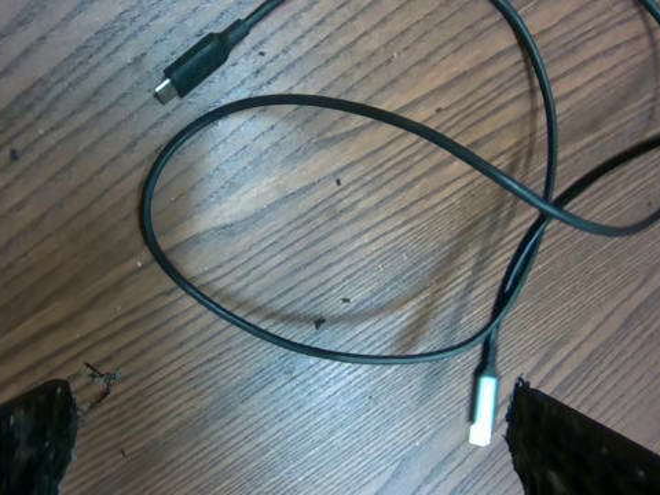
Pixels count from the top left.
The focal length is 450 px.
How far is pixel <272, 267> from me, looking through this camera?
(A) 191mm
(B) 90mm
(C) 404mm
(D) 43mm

(A) 191mm

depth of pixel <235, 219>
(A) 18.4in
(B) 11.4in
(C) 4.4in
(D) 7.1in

(D) 7.1in

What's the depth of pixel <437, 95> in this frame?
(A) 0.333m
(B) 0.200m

(B) 0.200m

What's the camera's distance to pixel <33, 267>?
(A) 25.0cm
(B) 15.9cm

(B) 15.9cm

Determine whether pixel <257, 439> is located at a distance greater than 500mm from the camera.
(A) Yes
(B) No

(B) No

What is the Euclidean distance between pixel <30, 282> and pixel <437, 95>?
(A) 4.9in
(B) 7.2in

(B) 7.2in

